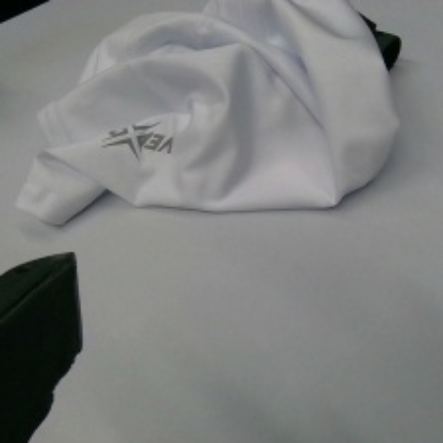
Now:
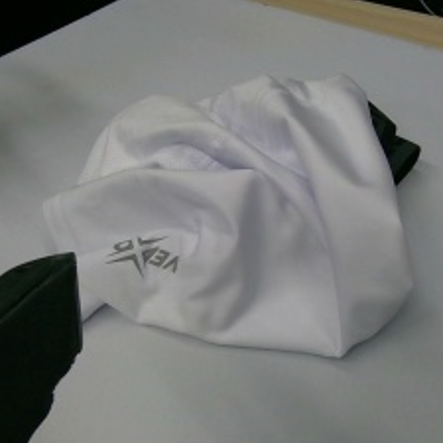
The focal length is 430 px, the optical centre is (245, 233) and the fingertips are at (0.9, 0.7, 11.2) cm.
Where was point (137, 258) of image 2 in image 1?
[132, 142]
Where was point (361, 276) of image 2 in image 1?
[349, 119]
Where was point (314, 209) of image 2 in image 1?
[301, 77]
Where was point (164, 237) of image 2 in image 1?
[158, 122]
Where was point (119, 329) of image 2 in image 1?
[118, 213]
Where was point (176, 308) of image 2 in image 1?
[172, 183]
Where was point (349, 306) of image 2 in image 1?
[340, 151]
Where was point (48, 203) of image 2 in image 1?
[43, 111]
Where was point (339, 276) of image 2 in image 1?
[329, 127]
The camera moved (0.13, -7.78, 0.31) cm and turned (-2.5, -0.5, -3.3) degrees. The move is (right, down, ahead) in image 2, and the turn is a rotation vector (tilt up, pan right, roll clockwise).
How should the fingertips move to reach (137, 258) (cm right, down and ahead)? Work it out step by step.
In image 1: (132, 142)
Lens distortion: small
Corrected for the turn = (132, 142) rotated by (2.5, 0.5, 3.3) degrees = (141, 116)
Parallax in y = 116 - 258 = -142 px
Pixels from centre = 116 - 233 = -117 px
Depth = (focal length × move down - pixels from centre × move ahead) / parallax = (430 × (-7.78) - (-117) × 0.31) / (-142) = (-3345.4 - (-36.27)) / (-142) = -3309.13 / (-142) = 23.3 cm
Right of the camera = (x - centre x) × depth / focal length = (137 - 245) × 23.3 / 430 = -5.9 cm
Down from the camera = (y - centre y) × depth / focal length = (258 - 233) × 23.3 / 430 = 1.4 cm
Offset = (right, down, depth) - fingertips = (-5.9, 1.4, 23.3) - (0.9, 0.7, 11.2) = (-6.8, 0.7, 12.1) cm
Between the fingers? no
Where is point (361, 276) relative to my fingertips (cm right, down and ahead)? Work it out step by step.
In image 1: (349, 119)
Lens distortion: small
Corrected for the turn = (349, 119) rotated by (2.5, 0.5, 3.3) degrees = (361, 105)
Parallax in y = 105 - 276 = -171 px
Pixels from centre = 105 - 233 = -128 px
Depth = (focal length × move down - pixels from centre × move ahead) / parallax = (430 × (-7.78) - (-128) × 0.31) / (-171) = (-3345.4 - (-39.68)) / (-171) = -3305.72 / (-171) = 19.3 cm
Right of the camera = (x - centre x) × depth / focal length = (361 - 245) × 19.3 / 430 = 5.2 cm
Down from the camera = (y - centre y) × depth / focal length = (276 - 233) × 19.3 / 430 = 1.9 cm
Offset = (right, down, depth) - fingertips = (5.2, 1.9, 19.3) - (0.9, 0.7, 11.2) = (4.3, 1.2, 8.1) cm
Between the fingers? no
